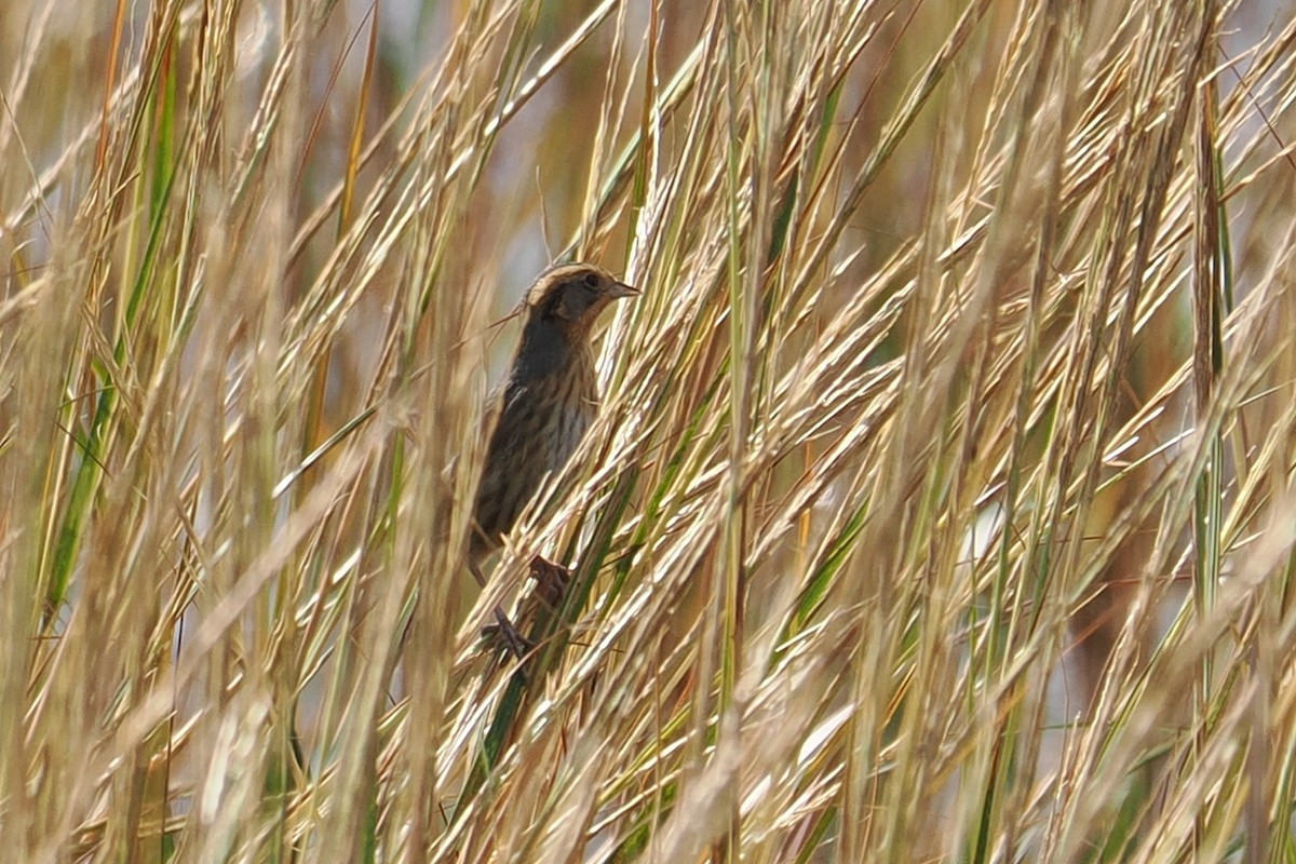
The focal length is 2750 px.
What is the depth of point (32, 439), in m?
0.451
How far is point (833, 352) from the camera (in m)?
0.545
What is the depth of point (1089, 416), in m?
0.480
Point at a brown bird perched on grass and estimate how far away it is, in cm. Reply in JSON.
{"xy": [542, 404], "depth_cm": 76.3}
